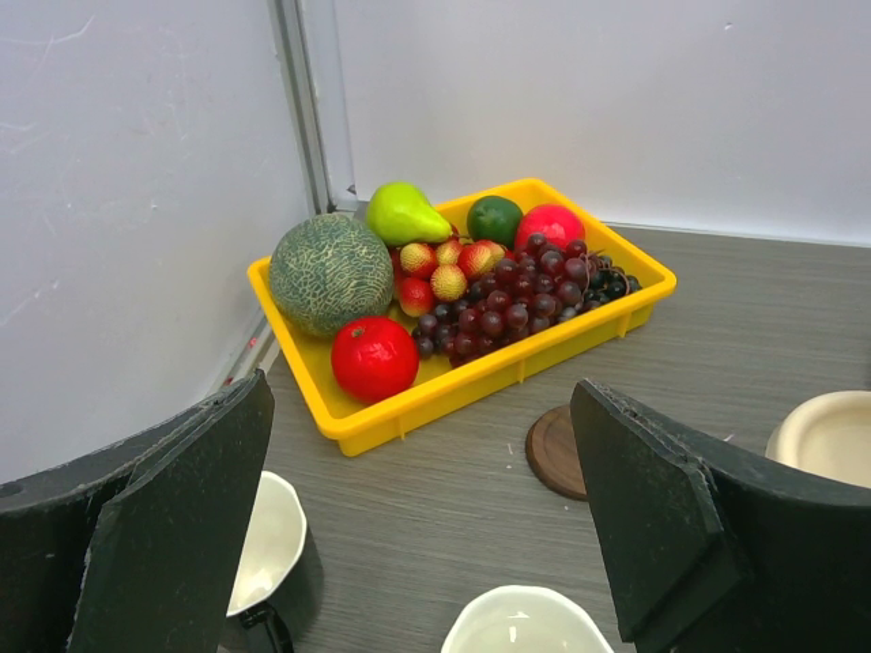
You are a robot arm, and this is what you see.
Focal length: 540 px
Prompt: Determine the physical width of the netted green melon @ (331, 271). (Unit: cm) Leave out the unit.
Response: 11.3

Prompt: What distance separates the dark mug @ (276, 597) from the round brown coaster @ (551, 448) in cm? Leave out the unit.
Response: 24.4

